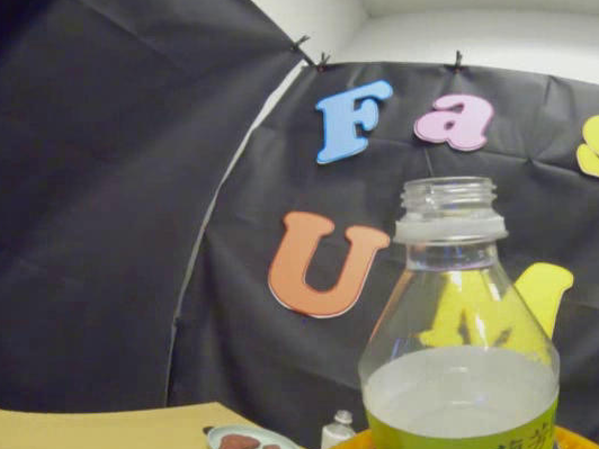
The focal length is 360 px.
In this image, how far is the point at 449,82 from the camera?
3.470 feet

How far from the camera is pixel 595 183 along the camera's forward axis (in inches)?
27.01

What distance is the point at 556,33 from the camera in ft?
3.44

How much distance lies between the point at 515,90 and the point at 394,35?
34.38 inches

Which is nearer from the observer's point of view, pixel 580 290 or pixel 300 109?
pixel 580 290

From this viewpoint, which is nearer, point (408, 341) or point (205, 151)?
point (408, 341)

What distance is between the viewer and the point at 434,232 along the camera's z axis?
0.10 m

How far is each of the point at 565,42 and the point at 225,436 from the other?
6.044 ft

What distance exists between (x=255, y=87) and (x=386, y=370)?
1.35m

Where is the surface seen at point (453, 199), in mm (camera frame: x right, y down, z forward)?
(44, -9, 99)

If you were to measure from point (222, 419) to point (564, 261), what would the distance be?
3.247 ft

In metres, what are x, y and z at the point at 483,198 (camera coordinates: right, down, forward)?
(0.053, -0.010, 0.097)

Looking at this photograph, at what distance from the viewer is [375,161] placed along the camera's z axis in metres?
1.05

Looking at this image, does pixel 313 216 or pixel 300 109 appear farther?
pixel 300 109

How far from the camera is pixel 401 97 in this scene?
3.661 ft

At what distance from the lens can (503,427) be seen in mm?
68

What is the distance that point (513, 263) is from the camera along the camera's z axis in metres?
0.74

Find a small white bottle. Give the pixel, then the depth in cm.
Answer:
(338, 429), 53.3 cm
